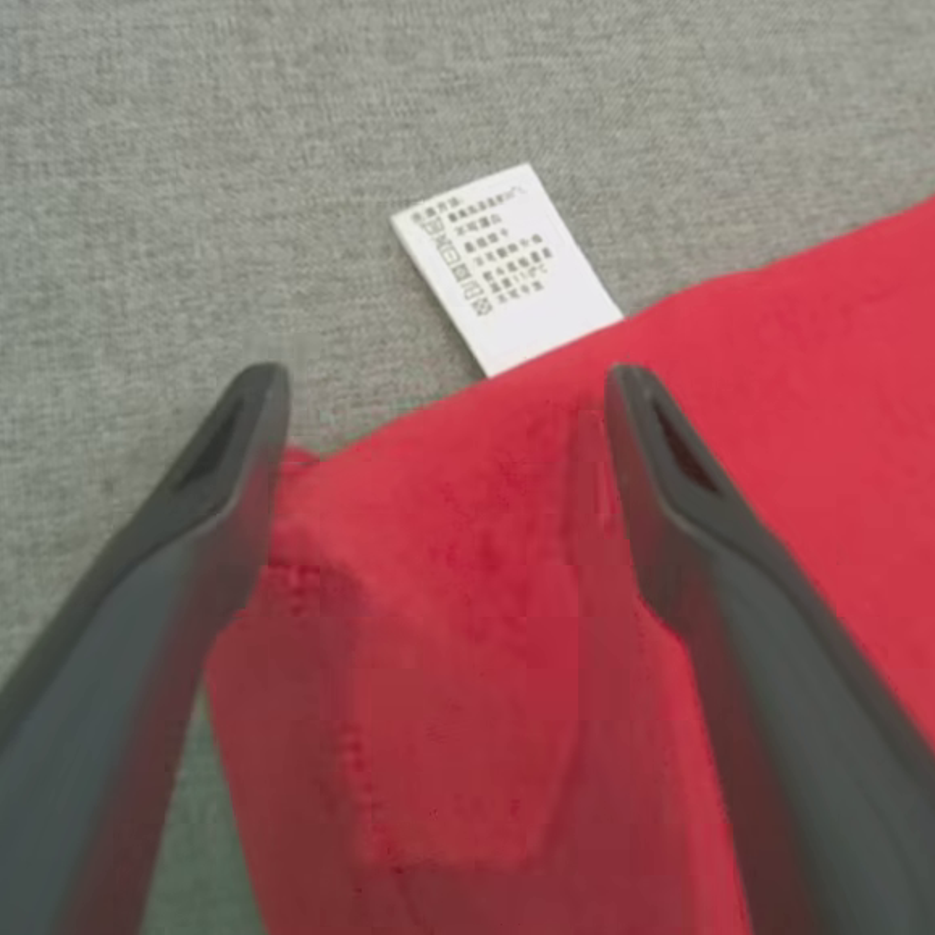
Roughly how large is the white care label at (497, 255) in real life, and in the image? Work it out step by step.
Actual span ~ 3.0 cm
Opposite edges: (455, 187), (554, 348)
Span in the image = sqrt((554 - 455)**2 + (348 - 187)**2) = 189 px
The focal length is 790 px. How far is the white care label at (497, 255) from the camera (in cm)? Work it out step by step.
Distance from the camera = focal length * actual span / span in the image = 790 * 3.0 / 189 = 12.5 cm
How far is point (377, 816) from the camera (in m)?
0.09
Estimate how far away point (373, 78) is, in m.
0.13
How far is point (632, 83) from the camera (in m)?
0.14
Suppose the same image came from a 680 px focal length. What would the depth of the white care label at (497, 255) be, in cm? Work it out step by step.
Distance from the camera = focal length * actual span / span in the image = 680 * 3.0 / 189 = 10.8 cm
